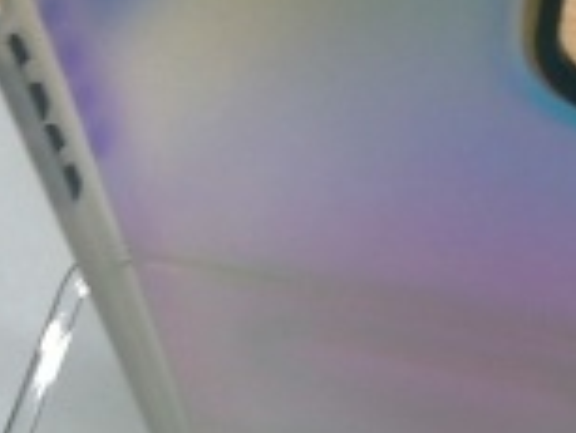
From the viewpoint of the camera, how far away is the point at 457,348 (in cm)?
10.9

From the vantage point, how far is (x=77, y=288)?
199 mm

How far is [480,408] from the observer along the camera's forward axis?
0.12 m

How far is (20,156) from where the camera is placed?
8.61 inches

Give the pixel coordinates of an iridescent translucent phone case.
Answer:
(374, 163)

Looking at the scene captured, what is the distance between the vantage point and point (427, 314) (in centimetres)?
10.5
